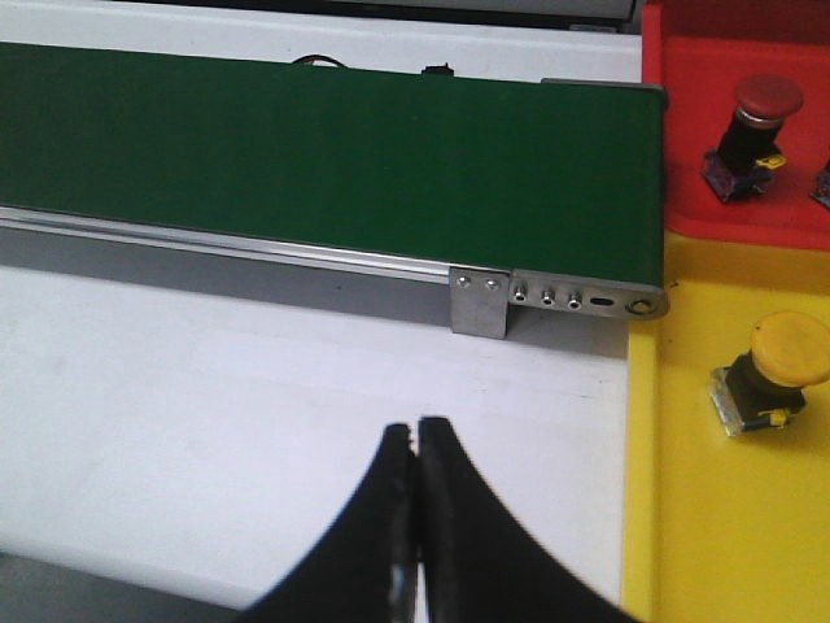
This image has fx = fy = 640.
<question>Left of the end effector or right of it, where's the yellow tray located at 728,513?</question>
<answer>Right</answer>
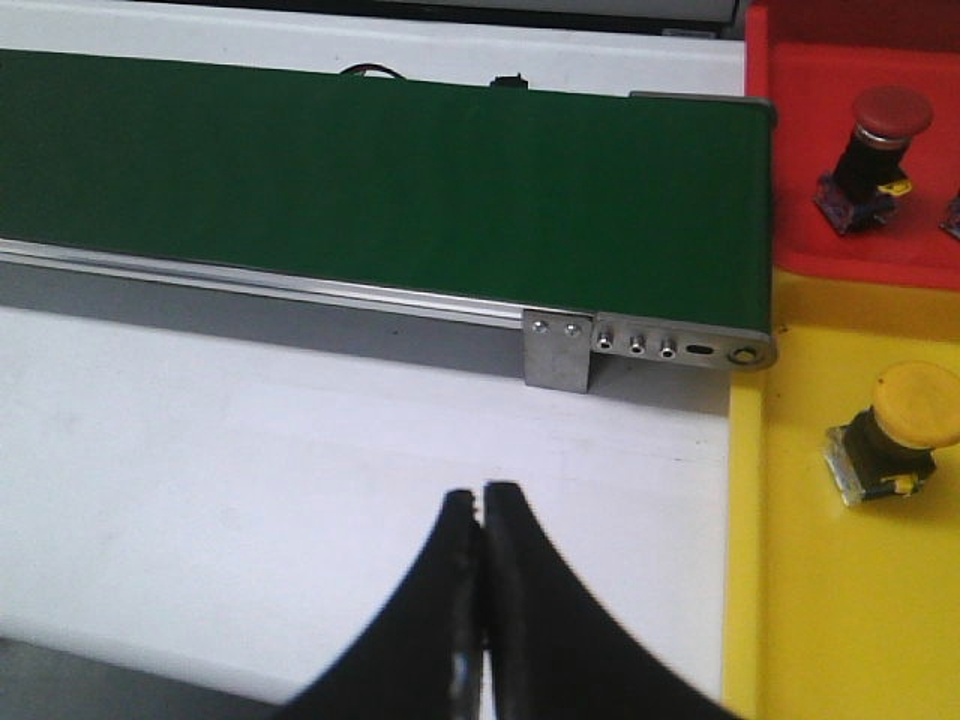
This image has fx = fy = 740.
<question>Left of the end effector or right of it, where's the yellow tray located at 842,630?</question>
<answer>Right</answer>
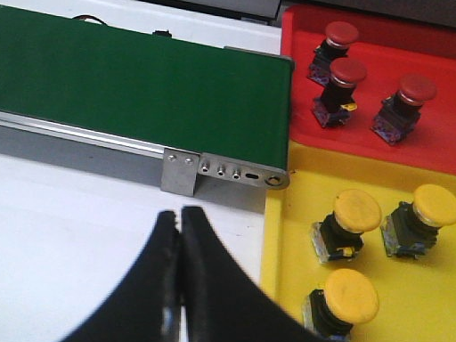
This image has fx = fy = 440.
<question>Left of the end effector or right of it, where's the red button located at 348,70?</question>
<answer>Right</answer>
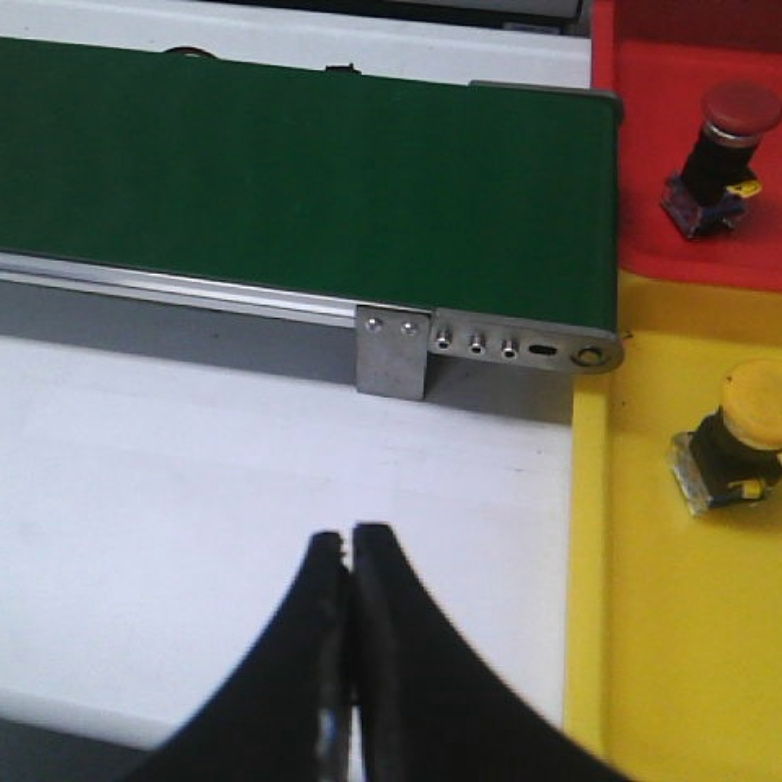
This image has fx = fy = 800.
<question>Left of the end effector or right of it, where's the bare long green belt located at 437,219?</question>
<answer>Right</answer>
